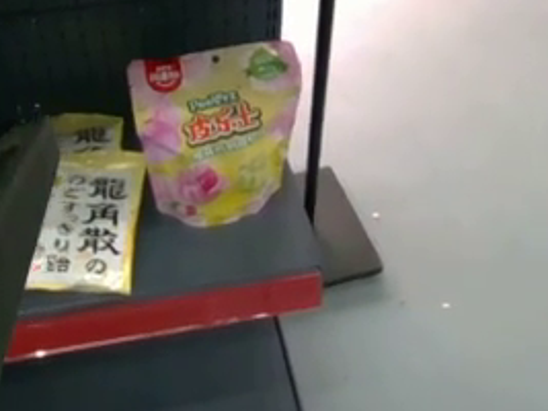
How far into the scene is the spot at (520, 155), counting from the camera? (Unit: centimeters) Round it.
About 166 cm from the camera.

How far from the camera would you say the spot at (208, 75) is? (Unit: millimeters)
It's roughly 652 mm from the lens.

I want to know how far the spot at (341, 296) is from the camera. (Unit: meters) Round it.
Roughly 1.34 m from the viewpoint.

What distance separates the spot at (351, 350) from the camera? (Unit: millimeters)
It's about 1261 mm away.

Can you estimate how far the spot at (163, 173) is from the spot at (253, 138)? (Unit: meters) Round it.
They're about 0.10 m apart.

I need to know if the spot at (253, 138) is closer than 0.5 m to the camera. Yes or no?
no

